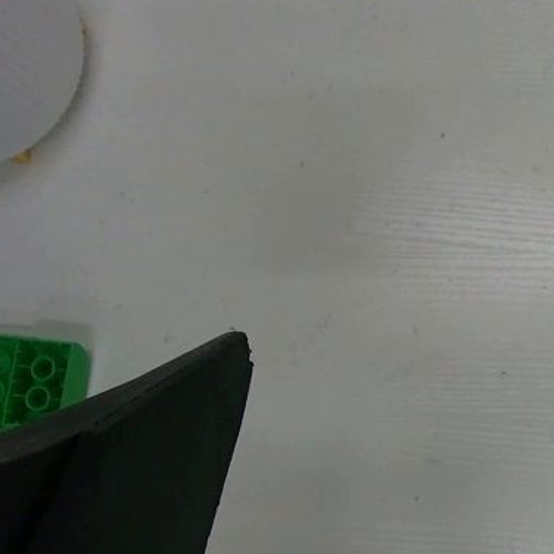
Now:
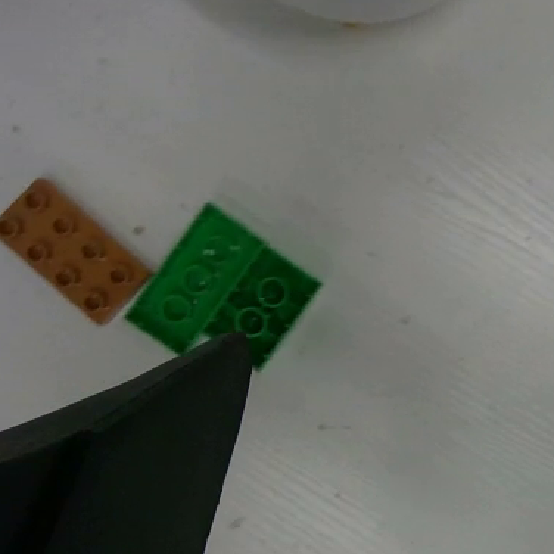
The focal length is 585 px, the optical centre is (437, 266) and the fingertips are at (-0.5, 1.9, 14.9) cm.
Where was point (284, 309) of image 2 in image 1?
[59, 376]
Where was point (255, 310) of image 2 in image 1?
[36, 387]
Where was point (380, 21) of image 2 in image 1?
[38, 140]
